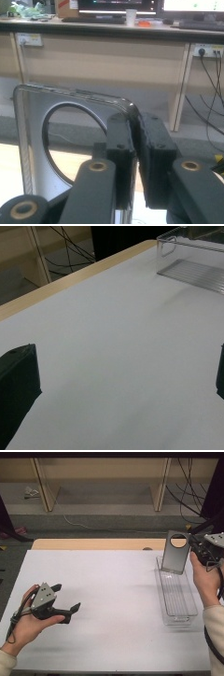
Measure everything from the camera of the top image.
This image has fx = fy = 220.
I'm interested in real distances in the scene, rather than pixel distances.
**How much distance lies between point (135, 7) and point (113, 5), point to point? A rough figure will do.**
roughly 0.17 m

**How much distance lies between point (222, 59) and point (179, 167), point to point? A rough figure will do.**
roughly 1.54 m

**How much distance lies between point (107, 101) and point (159, 35), point to point? A rough figure will do.**
roughly 0.97 m

**How far does point (107, 101) lie from the point of view of this shot? A rough figure will do.**
roughly 0.12 m

